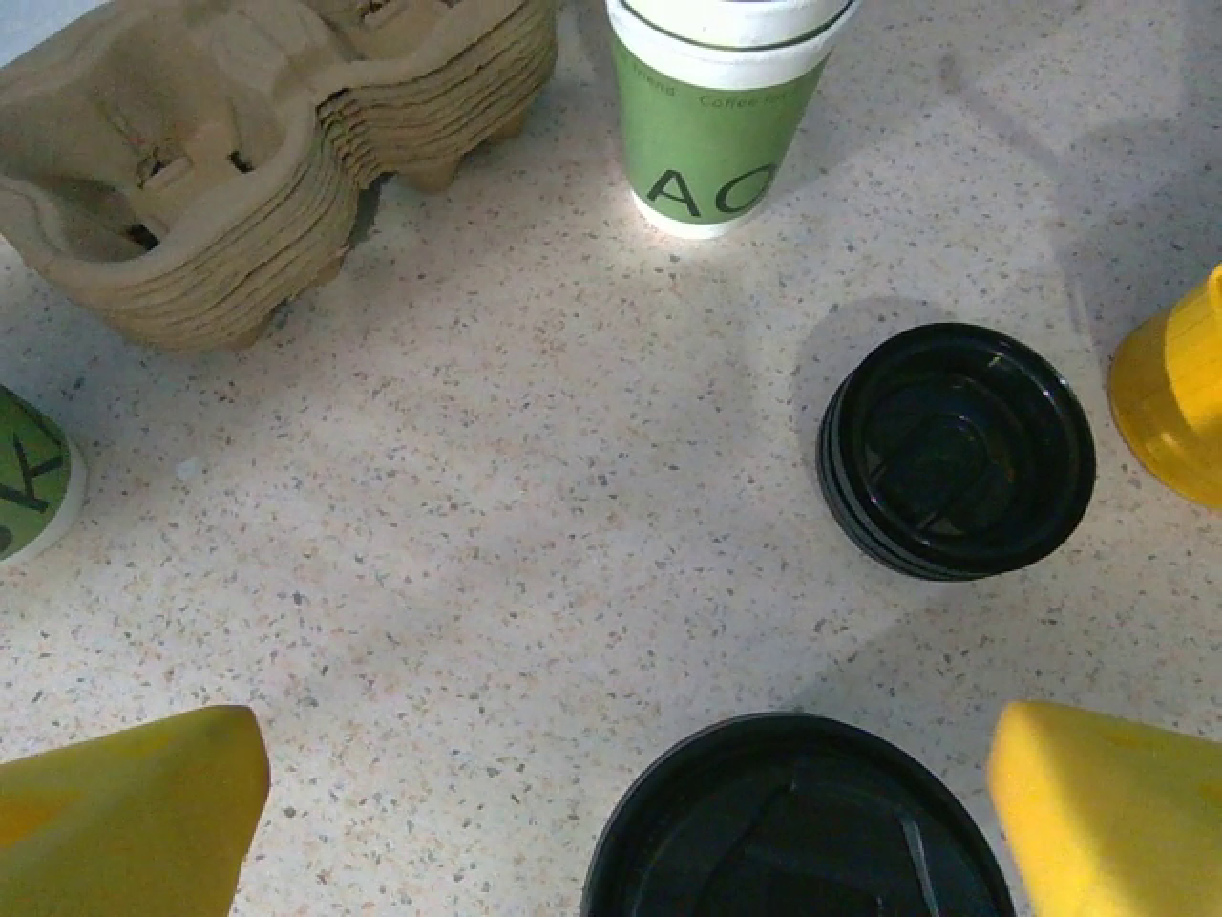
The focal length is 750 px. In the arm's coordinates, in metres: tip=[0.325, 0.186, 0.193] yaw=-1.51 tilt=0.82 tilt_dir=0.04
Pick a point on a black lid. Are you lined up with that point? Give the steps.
Black lid: at (778, 812)
Going straight down, the gripper lands at: (615, 745)
Offset right in the picture: about 0.030 m
Offset up in the picture: about -0.013 m
Picture right, in the arm's axes = (cos(yaw), sin(yaw)) = (cos(-1.51), sin(-1.51)) = (0.061, -0.998)
Picture up, in the arm's axes = (-sin(yaw), cos(yaw)) = (0.998, 0.061)
Move = offset right * picture right + offset up * picture up = 0.030 * (0.061, -0.998) + (-0.013) * (0.998, 0.061) = (-0.011, -0.031) m
Target = tip + move = (0.325, 0.186) + (-0.011, -0.031) = (0.314, 0.155) m
Distance to move = sqrt((-0.011)^2 + (-0.031)^2) = 0.033 m
Lined up (within 0.02 m)? 0.033 >= 0.02, so no
